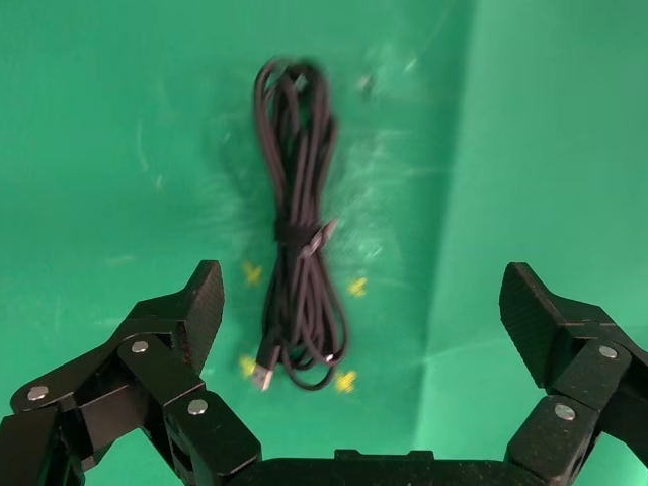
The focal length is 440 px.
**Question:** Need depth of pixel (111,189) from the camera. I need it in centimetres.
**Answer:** I'd estimate 26.3 cm.

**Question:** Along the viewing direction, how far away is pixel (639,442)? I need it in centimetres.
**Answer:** It's 10.0 cm away.

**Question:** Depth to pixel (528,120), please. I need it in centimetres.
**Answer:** It's about 23.3 cm away.

